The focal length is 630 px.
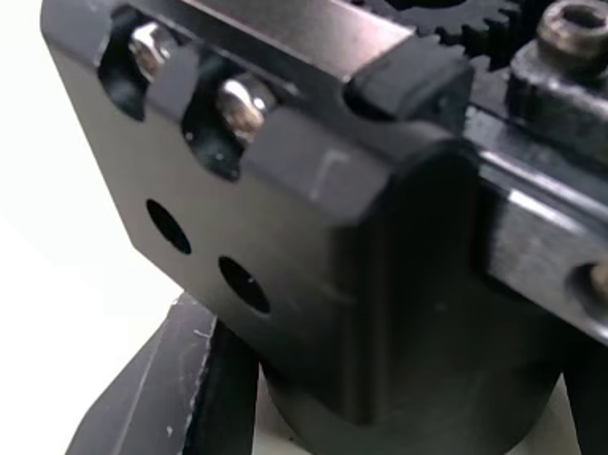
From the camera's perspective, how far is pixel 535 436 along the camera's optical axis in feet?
0.293

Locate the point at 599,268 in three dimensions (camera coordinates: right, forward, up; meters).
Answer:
(0.022, 0.045, -0.003)

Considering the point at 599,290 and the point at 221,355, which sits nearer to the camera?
the point at 599,290

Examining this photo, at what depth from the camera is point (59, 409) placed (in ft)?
0.322

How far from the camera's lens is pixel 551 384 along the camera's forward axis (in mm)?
76

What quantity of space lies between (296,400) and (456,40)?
44 millimetres

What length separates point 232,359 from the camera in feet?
0.232

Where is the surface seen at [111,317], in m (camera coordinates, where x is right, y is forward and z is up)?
(-0.032, 0.108, -0.015)

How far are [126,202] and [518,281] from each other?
37 millimetres

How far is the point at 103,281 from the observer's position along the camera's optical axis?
0.113m

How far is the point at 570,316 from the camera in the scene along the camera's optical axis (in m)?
0.048

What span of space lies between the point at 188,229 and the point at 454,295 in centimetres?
2.4

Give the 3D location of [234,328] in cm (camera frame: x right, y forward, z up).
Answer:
(-0.7, 6.2, -1.0)

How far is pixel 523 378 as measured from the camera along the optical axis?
0.069 metres

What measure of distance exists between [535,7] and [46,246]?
0.095 meters

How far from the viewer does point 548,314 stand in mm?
60

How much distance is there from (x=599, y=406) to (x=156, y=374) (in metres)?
0.051

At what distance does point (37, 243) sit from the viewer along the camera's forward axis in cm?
12.0

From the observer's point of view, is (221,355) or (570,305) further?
(221,355)
